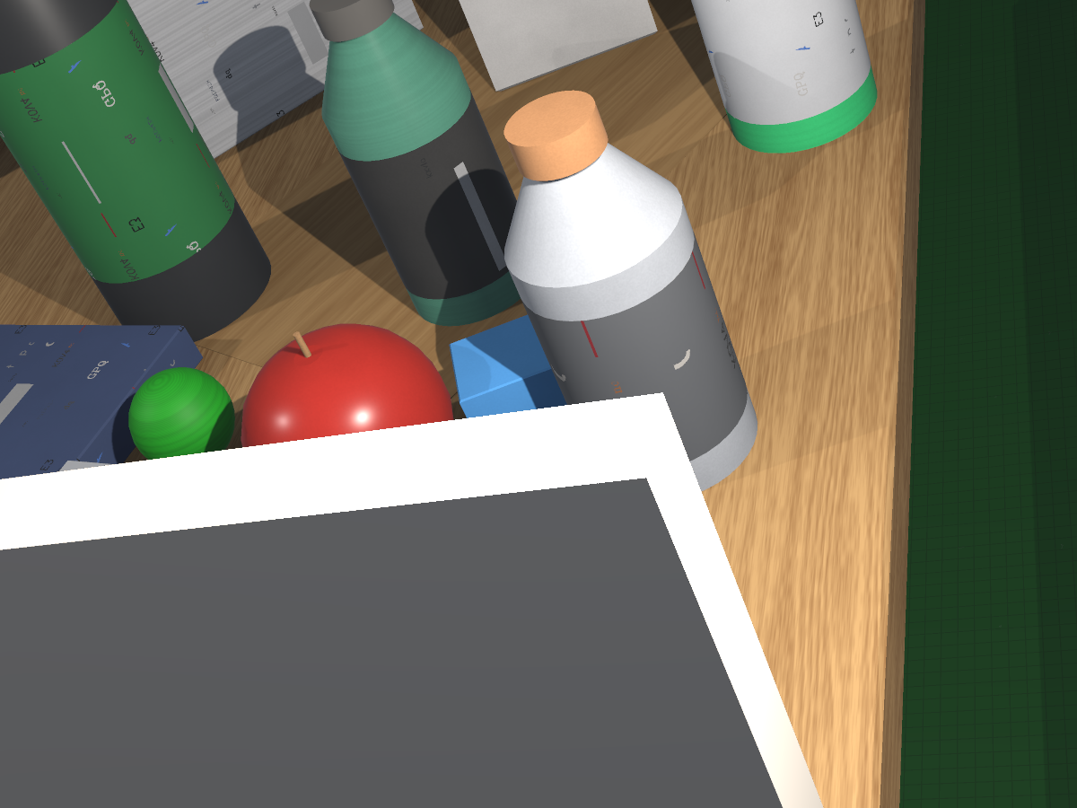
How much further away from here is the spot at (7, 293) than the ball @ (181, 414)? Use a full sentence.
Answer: Along the optical axis, the spot at (7, 293) is offset behind the ball @ (181, 414) by 205 mm.
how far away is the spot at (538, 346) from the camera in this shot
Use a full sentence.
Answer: From the lens, the spot at (538, 346) is about 601 mm away.
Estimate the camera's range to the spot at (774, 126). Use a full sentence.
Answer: From where the picture was taken, the spot at (774, 126) is about 701 mm away.
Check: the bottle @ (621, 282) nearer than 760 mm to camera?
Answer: yes
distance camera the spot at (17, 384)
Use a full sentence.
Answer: The camera sees the spot at (17, 384) at a depth of 741 mm.
